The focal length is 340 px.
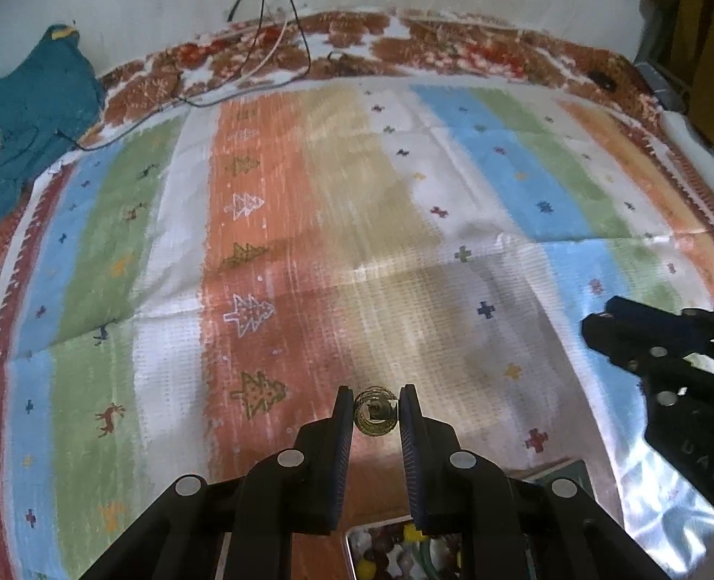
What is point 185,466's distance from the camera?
18.5cm

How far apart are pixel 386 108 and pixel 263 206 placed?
25.4 cm

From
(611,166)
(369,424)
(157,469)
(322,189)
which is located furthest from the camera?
(611,166)

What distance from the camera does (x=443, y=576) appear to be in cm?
14.2

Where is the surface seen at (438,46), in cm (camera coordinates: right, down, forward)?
(17.2, -55.7, 59.5)

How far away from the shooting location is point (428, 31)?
23.97 inches

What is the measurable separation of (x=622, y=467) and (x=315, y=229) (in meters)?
0.34

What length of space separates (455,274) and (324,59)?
1.796ft

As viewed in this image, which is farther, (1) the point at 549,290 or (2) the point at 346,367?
(1) the point at 549,290

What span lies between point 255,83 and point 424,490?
2.080 feet

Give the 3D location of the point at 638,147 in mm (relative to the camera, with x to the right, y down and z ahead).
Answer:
(618, -340, 498)

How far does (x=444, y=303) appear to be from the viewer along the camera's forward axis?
26.5cm

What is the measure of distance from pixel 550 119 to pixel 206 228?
0.59m

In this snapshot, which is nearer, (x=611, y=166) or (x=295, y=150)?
(x=295, y=150)

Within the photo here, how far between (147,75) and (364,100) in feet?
1.76

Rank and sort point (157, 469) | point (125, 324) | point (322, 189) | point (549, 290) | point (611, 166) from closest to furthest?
1. point (157, 469)
2. point (125, 324)
3. point (549, 290)
4. point (322, 189)
5. point (611, 166)

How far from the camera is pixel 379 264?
0.28m

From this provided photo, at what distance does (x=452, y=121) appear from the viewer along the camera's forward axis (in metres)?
0.43

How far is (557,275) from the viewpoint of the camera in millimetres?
278

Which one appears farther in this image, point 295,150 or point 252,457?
point 295,150

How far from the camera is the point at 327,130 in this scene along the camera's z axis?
401 mm

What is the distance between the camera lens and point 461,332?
0.25m

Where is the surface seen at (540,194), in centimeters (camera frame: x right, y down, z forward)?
(21.9, -12.1, 35.0)
